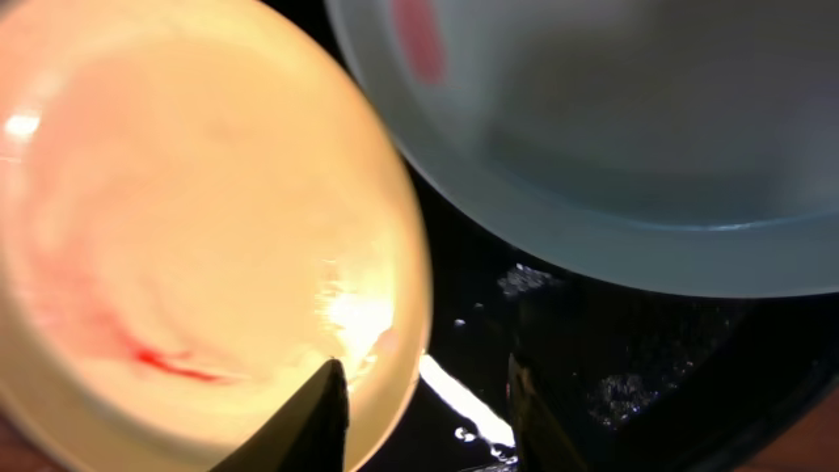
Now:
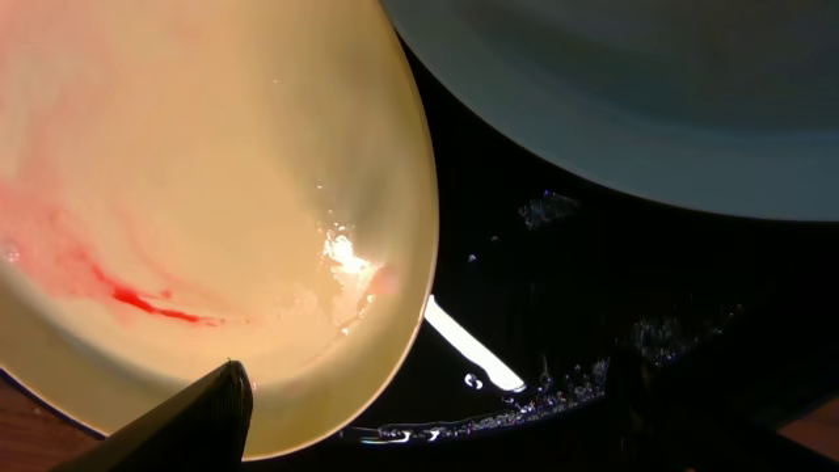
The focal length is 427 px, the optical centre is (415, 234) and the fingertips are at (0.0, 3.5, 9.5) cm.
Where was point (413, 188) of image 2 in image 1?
[410, 263]
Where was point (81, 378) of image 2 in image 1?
[100, 435]
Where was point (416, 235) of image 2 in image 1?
[412, 302]
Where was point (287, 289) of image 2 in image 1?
[296, 351]
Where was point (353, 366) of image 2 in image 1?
[356, 422]
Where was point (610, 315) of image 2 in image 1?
[581, 372]
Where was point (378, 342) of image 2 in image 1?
[379, 398]
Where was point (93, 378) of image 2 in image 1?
[111, 435]
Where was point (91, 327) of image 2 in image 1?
[111, 387]
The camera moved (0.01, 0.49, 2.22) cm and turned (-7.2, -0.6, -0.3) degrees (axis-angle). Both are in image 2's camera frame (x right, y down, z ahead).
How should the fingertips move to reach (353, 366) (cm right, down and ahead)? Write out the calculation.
Same point in image 1: (356, 422)
Lens distortion: small
With the camera's turn undone = (356, 422) rotated by (7.2, 0.6, 0.3) degrees = (362, 361)
Parallax in x = 362 - 353 = 9 px, too small to triangulate
Estimated depth ≈ 13.6 cm
Right of the camera = (x - centre x) · depth / focal length = (353 - 415) · 13.6 / 427 = -2.0 cm
Down from the camera = (y - centre y) · depth / focal length = (366 - 234) · 13.6 / 427 = 4.2 cm
Offset = (right, down, depth) - fingertips = (-2.0, 4.2, 13.6) - (0.0, 3.5, 9.5) = (-2.0, 0.7, 4.1) cm
If I closed now, would that point be between the fingertips? no
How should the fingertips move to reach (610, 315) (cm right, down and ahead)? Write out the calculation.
Same point in image 1: (581, 372)
Lens distortion: small
With the camera's turn undone = (581, 372) rotated by (7.2, 0.6, 0.3) degrees = (580, 316)
Parallax in x = 580 - 610 = -30 px
Pixels from centre = 580 - 415 = 165 px
Depth = (focal length · move right - pixels from centre · move ahead) / parallax = (427 · 0.01 - 165 · 2.22) / (-30) = (4.27 - 366.3) / (-30) = -362.03 / (-30) = 12.1 cm
Right of the camera = (x - centre x) · depth / focal length = (610 - 415) · 12.1 / 427 = 5.5 cm
Down from the camera = (y - centre y) · depth / focal length = (315 - 234) · 12.1 / 427 = 2.3 cm
Offset = (right, down, depth) - fingertips = (5.5, 2.3, 12.1) - (0.0, 3.5, 9.5) = (5.5, -1.2, 2.6) cm
If I closed now, would that point be between the fingertips? no
